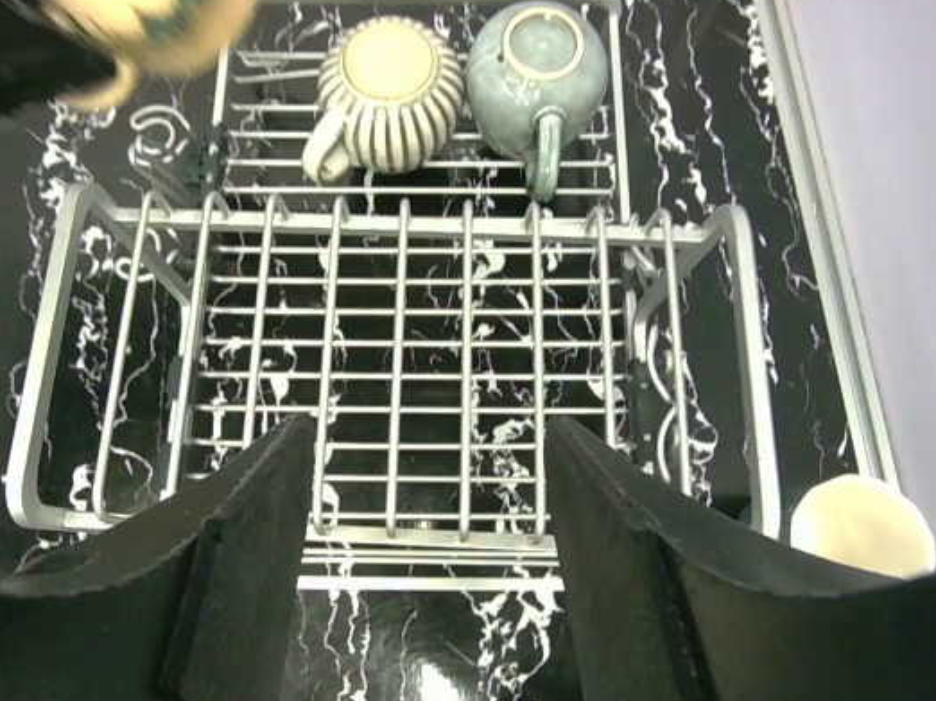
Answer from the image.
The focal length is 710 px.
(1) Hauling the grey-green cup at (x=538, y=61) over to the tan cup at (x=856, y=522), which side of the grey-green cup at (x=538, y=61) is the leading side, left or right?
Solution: right
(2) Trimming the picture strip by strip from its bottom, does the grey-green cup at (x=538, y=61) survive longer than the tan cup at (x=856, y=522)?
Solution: yes
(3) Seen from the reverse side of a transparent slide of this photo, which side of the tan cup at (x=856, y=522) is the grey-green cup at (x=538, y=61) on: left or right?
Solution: right
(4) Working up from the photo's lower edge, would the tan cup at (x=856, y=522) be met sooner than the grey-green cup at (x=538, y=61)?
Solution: yes
